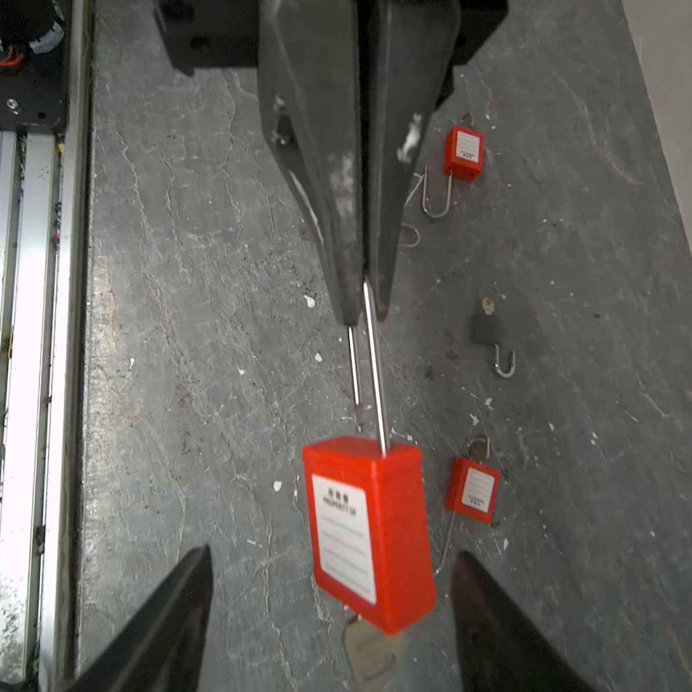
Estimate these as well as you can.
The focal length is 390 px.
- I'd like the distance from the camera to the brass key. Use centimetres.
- It's 32.8 cm away.
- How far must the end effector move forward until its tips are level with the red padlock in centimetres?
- The red padlock is 1.3 cm ahead.
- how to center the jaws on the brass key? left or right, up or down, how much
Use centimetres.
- Approximately 3.3 cm to the right and 27.4 cm down.
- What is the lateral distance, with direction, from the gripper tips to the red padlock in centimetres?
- 1.1 cm to the right, approximately.
